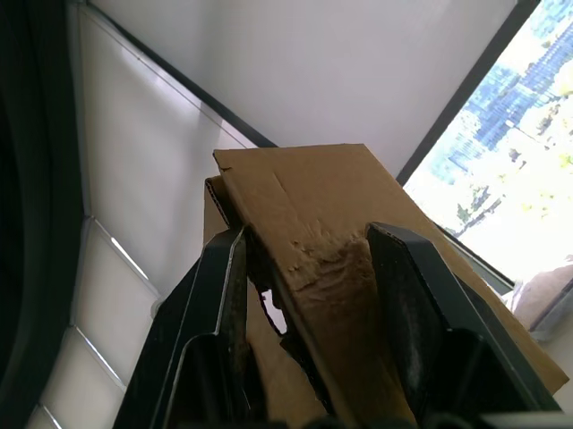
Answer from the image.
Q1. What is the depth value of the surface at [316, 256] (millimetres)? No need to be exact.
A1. 99 millimetres, roughly.

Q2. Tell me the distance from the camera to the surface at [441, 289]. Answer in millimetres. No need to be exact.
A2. I'd say 68 millimetres.

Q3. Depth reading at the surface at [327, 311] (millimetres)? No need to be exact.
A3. Its depth is about 88 millimetres.

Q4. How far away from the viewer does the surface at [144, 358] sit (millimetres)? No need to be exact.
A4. Around 61 millimetres.

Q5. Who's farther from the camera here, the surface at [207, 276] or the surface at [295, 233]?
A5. The surface at [295, 233] is more distant.

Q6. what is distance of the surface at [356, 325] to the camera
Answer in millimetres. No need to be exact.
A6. 87 millimetres, roughly.

